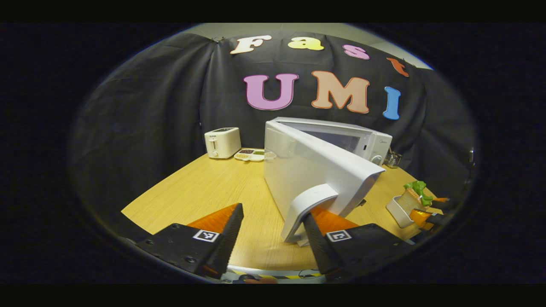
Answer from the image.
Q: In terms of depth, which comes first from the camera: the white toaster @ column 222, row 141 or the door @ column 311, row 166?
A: The door
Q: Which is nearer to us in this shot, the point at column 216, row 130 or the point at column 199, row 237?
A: The point at column 199, row 237
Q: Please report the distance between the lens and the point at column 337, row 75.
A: 57.5 centimetres
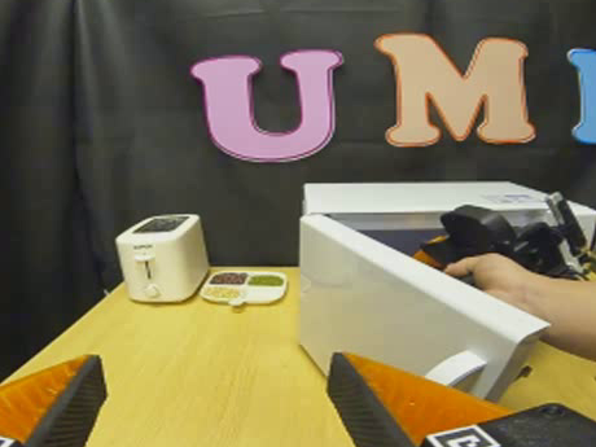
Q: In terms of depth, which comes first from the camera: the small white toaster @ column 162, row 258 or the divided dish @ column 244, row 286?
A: The small white toaster
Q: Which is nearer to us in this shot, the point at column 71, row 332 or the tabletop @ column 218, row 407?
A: The tabletop @ column 218, row 407
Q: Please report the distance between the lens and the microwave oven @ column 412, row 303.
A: 30.1 centimetres
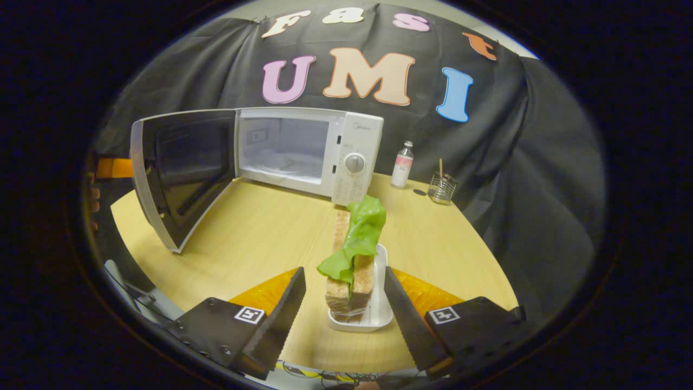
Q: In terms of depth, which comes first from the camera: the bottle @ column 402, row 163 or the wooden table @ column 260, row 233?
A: The wooden table
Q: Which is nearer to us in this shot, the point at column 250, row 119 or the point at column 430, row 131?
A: The point at column 250, row 119
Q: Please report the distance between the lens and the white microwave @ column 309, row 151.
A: 54.2 centimetres
